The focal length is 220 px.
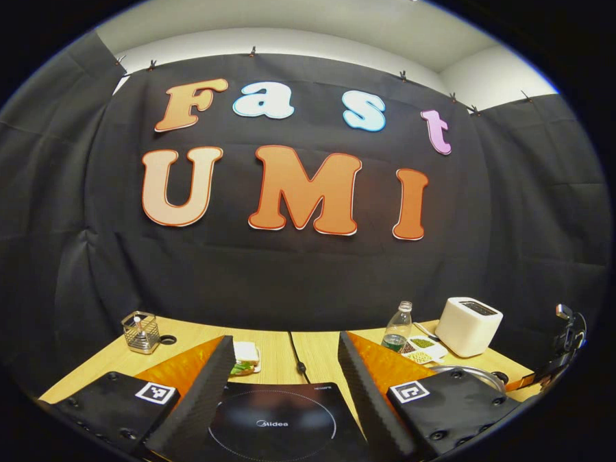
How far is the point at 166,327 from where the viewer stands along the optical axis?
1.613 ft

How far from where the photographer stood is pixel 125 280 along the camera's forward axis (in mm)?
580

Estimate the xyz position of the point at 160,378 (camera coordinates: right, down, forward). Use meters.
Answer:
(-0.067, 0.081, 0.062)

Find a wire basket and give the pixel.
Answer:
[141, 331]

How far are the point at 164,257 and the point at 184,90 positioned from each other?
2.531 ft

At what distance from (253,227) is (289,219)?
4.46 inches

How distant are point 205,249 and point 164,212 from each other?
199mm

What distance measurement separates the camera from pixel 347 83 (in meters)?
0.729

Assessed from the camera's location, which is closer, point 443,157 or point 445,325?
point 445,325

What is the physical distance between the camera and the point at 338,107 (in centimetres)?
70.7

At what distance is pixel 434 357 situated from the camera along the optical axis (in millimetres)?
426

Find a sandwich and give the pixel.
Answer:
[244, 356]

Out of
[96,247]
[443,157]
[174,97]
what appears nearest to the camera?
[96,247]

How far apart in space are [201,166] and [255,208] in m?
0.236

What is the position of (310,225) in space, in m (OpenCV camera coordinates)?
(0.009, -0.020, 0.666)

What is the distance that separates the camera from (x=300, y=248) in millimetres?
669

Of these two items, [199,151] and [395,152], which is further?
[395,152]

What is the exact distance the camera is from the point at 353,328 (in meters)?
0.744

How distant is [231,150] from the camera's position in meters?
0.623

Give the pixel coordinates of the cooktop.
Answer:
(271,428)
